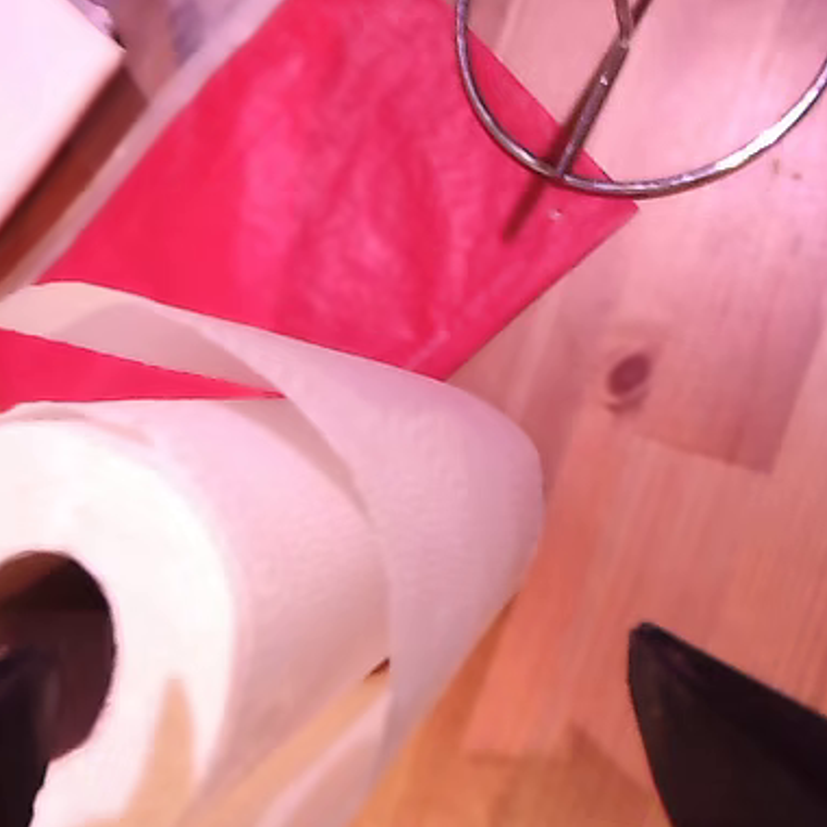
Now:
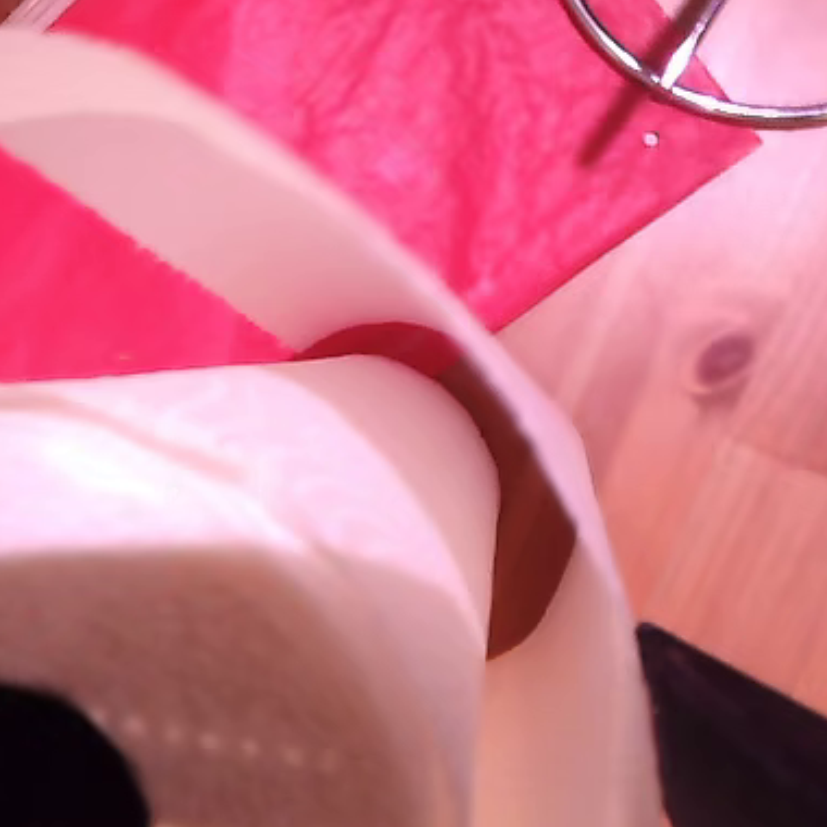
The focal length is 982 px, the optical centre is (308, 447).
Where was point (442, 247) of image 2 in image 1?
[409, 309]
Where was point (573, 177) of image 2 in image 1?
[500, 249]
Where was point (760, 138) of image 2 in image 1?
[637, 205]
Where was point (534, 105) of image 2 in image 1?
[467, 199]
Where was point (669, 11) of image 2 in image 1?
[560, 121]
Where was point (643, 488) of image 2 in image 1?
[578, 480]
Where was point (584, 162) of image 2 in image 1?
[506, 237]
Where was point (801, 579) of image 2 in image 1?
[709, 542]
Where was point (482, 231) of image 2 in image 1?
[437, 296]
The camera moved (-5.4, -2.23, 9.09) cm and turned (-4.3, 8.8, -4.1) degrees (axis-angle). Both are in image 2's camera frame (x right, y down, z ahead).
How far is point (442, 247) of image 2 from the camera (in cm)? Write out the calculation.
Match in image 1: (409, 309)
Lens distortion: small
Corrected for the turn = (409, 309) rotated by (4.3, -8.8, 4.1) degrees = (271, 236)
Parallax in x = 271 - 442 = -171 px
Pixels from centre = 271 - 308 = -37 px
Depth = (focal length * move right - pixels from centre * move ahead) / parallax = (982 * (-5.4) - (-37) * 9.09) / (-171) = (-5302.8 - (-336.33)) / (-171) = -4966.47 / (-171) = 29.0 cm
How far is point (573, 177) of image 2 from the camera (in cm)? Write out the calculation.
Match in image 1: (500, 249)
Lens distortion: small
Corrected for the turn = (500, 249) rotated by (4.3, -8.8, 4.1) degrees = (365, 184)
Parallax in x = 365 - 573 = -208 px
Pixels from centre = 365 - 308 = 57 px
Depth = (focal length * move right - pixels from centre * move ahead) / parallax = (982 * (-5.4) - 57 * 9.09) / (-208) = (-5302.8 - 518.13) / (-208) = -5820.93 / (-208) = 28.0 cm
